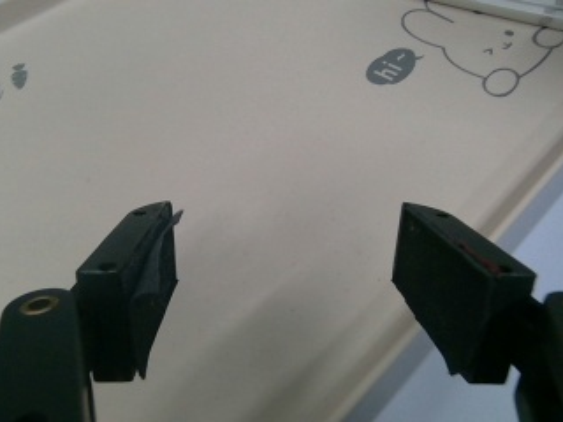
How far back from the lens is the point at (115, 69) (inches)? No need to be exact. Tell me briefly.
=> The camera is separated from the point at (115, 69) by 8 in.
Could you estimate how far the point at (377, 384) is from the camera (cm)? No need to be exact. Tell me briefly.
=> Relative to the camera, the point at (377, 384) sits at a depth of 12 cm.
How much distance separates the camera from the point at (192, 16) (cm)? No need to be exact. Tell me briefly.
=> The range from the camera to the point at (192, 16) is 21 cm.
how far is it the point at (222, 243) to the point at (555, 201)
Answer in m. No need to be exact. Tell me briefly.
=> distance from the point at (222, 243) to the point at (555, 201) is roughly 0.13 m
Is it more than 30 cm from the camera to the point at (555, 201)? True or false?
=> false
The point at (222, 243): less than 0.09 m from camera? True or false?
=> false
